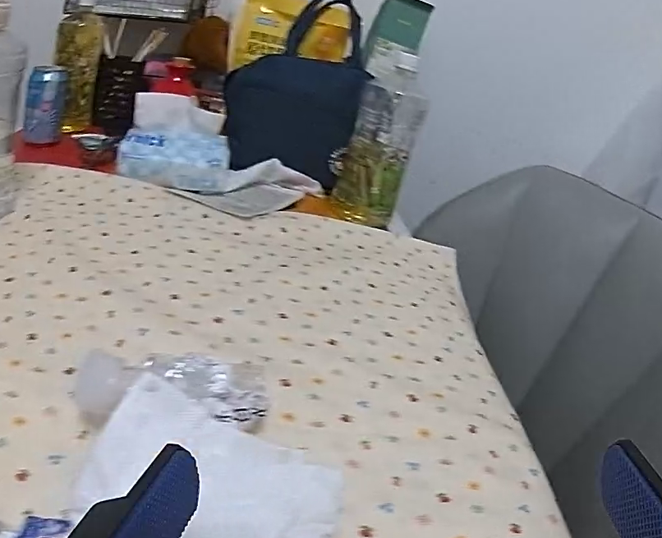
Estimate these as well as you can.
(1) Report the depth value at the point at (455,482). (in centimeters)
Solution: 27.6 cm
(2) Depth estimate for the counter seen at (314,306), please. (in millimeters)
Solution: 428 mm
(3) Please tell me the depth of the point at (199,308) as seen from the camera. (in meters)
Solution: 0.379 m
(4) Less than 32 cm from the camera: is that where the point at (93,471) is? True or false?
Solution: true
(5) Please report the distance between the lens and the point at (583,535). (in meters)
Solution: 0.460 m
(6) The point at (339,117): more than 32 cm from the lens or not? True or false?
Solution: true
